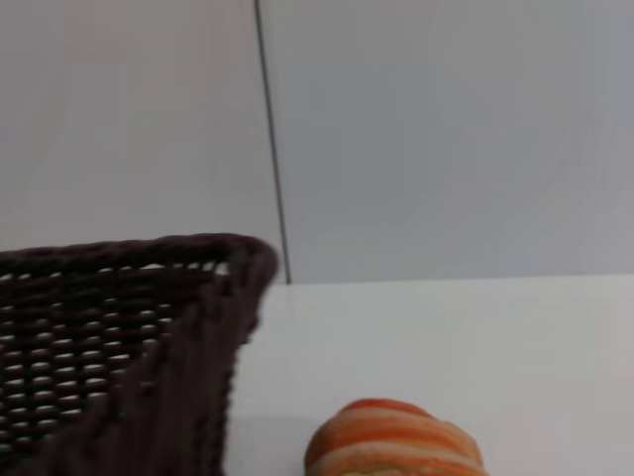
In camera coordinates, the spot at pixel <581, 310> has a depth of 0.487 m.
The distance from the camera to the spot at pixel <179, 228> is 0.588 m.
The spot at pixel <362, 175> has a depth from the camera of 0.542 m.
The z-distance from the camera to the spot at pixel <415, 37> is 0.487 m.
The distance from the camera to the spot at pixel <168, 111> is 0.547 m.
